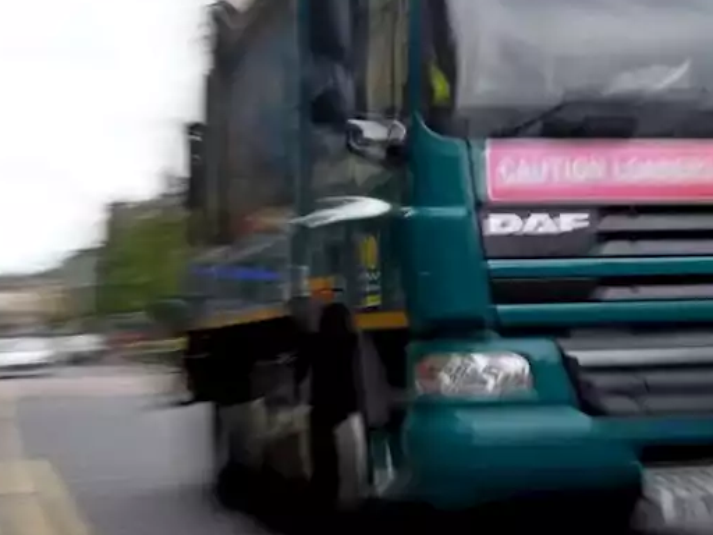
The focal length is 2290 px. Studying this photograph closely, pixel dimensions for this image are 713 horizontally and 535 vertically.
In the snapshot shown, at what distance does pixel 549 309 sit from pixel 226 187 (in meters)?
5.93

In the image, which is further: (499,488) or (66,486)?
(66,486)

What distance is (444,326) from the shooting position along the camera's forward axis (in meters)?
8.65

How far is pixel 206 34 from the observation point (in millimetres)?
15589

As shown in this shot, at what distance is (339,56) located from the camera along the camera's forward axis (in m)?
9.36

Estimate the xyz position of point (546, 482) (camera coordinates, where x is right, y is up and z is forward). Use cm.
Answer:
(72, -81, 865)

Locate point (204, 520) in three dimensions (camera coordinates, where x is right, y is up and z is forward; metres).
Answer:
(-0.93, -1.55, 14.21)

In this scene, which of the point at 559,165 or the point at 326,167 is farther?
the point at 326,167

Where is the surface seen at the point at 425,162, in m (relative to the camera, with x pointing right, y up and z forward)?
(0.26, 0.40, 8.66)

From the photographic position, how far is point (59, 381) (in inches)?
2424

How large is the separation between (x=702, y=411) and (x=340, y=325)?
1.98m

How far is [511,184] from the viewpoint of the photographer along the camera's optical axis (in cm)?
858

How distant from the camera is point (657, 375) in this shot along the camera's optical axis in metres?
8.68

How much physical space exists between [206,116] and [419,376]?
22.6 feet

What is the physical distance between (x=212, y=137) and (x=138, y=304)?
52114 mm

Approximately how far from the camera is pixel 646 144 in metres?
8.65

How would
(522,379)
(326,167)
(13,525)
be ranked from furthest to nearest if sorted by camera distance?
(13,525), (326,167), (522,379)

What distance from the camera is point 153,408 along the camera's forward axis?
109 feet

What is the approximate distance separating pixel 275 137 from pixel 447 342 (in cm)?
367

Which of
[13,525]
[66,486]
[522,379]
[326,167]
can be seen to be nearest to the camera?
[522,379]

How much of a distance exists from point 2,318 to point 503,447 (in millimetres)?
20062

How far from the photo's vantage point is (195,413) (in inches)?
746

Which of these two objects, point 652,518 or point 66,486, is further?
point 66,486
